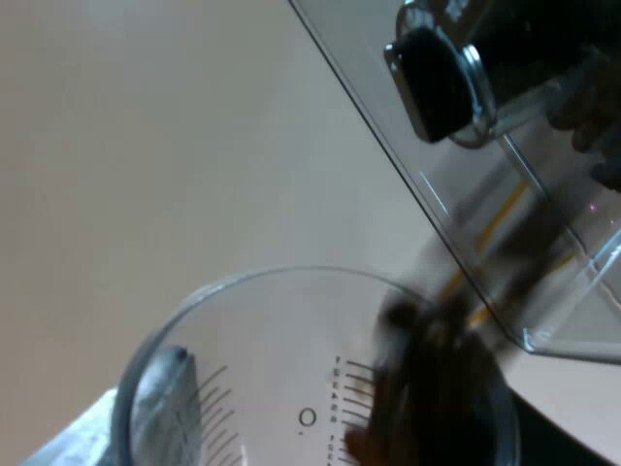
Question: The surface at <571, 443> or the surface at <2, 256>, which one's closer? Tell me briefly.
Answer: The surface at <571, 443>.

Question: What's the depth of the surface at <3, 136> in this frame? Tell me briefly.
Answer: Estimated at 41.4 centimetres.

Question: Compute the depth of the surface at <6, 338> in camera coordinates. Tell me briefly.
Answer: Its depth is about 42.7 centimetres.

